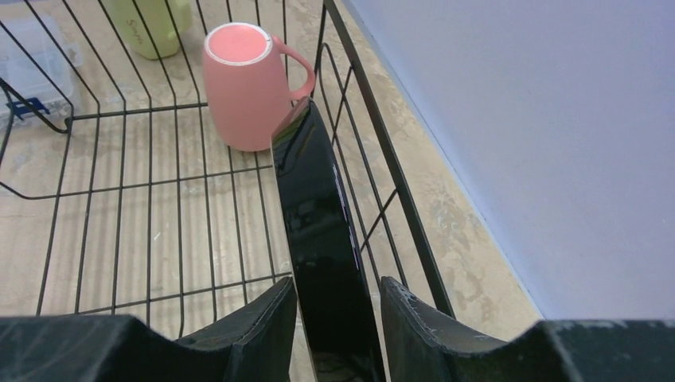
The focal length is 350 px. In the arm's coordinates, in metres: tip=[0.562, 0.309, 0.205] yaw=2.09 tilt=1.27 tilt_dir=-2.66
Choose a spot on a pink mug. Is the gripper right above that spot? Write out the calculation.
Pink mug: at (249, 95)
Where the gripper would land: (338, 280)
Gap right in the picture ≈ -0.069 m
Gap up in the picture ≈ 0.192 m
Picture right, in the arm's axes = (cos(yaw), sin(yaw)) = (cos(2.09), sin(2.09)) = (-0.496, 0.868)
Picture up, in the arm's axes = (-sin(yaw), cos(yaw)) = (-0.868, -0.496)
Move = gap right * picture right + gap up * picture up = -0.069 * (-0.496, 0.868) + 0.192 * (-0.868, -0.496) = (-0.132, -0.155) m
Goal = tip + move = (0.562, 0.309) + (-0.132, -0.155) = (0.430, 0.154) m
Distance to move = sqrt((-0.132)^2 + (-0.155)^2) = 0.204 m
Lined up (within 0.02 m)? 0.204 >= 0.02, so no
